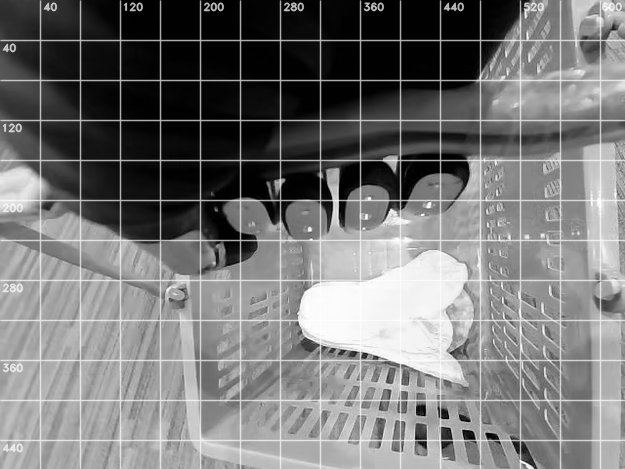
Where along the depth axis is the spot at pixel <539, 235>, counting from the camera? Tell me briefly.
It's 0.171m away.
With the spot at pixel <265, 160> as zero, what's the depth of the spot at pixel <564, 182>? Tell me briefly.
Around 0.064m, I think.
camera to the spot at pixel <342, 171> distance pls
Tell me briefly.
Maybe 0.086m.
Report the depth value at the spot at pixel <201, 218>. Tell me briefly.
I'd say 0.083m.
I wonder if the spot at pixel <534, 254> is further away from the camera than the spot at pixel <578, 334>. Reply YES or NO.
YES.
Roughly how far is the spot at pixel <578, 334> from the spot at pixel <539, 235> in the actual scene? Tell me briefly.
Close to 0.063m.
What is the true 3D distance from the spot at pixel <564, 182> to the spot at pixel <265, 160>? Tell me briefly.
~0.147m
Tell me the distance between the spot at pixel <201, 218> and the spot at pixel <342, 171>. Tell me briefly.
It's about 0.042m.
